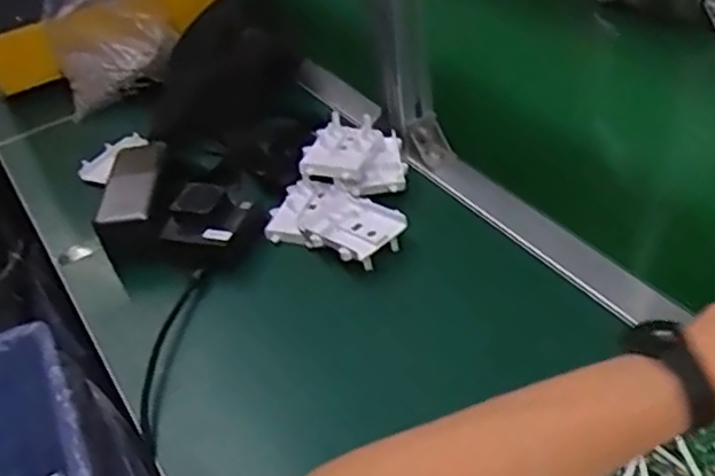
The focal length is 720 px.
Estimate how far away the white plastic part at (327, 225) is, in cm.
67.1
